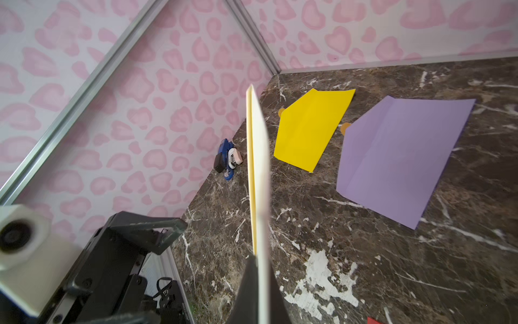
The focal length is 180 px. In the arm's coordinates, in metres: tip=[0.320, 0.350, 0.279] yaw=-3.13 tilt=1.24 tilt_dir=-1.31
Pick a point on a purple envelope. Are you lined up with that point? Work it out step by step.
Purple envelope: pixel (400, 141)
Going straight down, the gripper lands at: (366, 305)
Gap right in the image: about 0.136 m
Gap up in the image: about 0.221 m
Image right, in the arm's axes = (cos(yaw), sin(yaw)) = (cos(-3.13), sin(-3.13)) = (-1.000, -0.012)
Image up, in the arm's axes = (-sin(yaw), cos(yaw)) = (0.012, -1.000)
Move = gap right * image right + gap up * image up = 0.136 * (-1.000, -0.012) + 0.221 * (0.012, -1.000) = (-0.133, -0.223) m
Target = tip + move = (0.320, 0.350) + (-0.133, -0.223) = (0.187, 0.127) m
Distance to move = sqrt((-0.133)^2 + (-0.223)^2) = 0.260 m
Lined up (within 0.02 m)? 0.260 >= 0.02, so no
